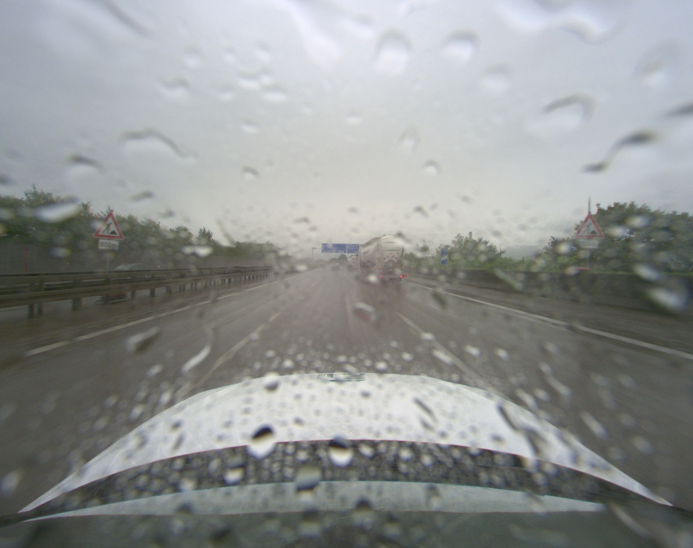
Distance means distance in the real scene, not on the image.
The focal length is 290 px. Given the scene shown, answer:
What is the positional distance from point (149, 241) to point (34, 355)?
7.11 meters

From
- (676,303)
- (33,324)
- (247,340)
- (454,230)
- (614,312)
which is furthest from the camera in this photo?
(454,230)

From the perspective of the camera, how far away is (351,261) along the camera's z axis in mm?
60330

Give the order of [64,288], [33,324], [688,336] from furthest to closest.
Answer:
1. [64,288]
2. [33,324]
3. [688,336]

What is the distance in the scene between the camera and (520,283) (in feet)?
52.1

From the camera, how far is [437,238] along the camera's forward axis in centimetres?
2876

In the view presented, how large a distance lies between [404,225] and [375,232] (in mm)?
2112

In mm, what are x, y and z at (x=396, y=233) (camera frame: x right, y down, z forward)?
(3594, -2935, 21306)

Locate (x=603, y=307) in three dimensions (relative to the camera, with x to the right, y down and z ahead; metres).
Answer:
(8.85, 1.12, 10.46)

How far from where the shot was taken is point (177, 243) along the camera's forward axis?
1155cm

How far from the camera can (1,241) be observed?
2511 cm

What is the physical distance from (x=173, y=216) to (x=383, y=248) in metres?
13.7

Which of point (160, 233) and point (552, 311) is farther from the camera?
point (552, 311)

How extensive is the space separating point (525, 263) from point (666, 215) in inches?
292

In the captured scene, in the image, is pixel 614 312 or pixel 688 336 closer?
pixel 688 336

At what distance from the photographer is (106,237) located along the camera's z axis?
417 inches

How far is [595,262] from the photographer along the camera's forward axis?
1996 centimetres

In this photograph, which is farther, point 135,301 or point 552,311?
point 552,311

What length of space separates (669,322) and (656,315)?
1195mm

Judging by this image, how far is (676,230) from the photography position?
1697 cm

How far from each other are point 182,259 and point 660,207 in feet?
88.1

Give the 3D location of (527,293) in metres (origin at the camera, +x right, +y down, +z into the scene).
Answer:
(8.97, 0.94, 14.86)

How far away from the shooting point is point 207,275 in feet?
60.6
